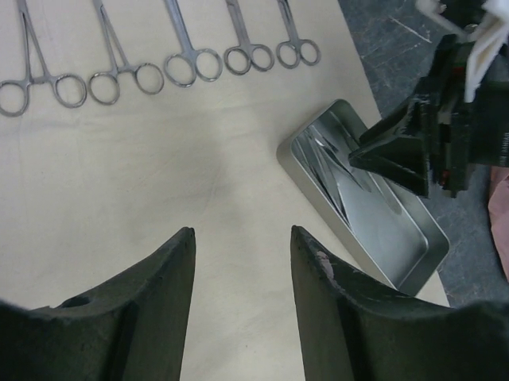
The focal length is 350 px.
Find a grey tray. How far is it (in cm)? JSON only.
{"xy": [378, 217], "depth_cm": 36.7}
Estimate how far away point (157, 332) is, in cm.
8.2
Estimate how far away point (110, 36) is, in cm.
29.2
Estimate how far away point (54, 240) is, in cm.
25.7
